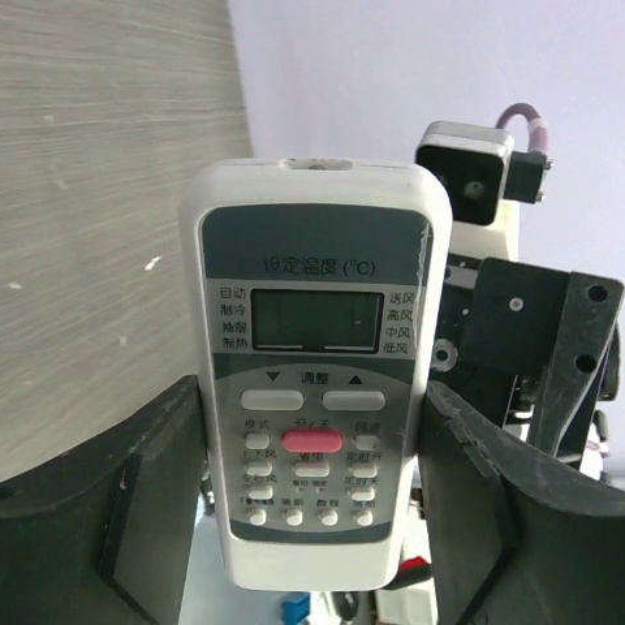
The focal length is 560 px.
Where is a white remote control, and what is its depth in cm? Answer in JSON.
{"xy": [315, 235], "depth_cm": 10.5}
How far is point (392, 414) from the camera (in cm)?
12.5
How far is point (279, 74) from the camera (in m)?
0.761
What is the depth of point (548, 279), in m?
0.251
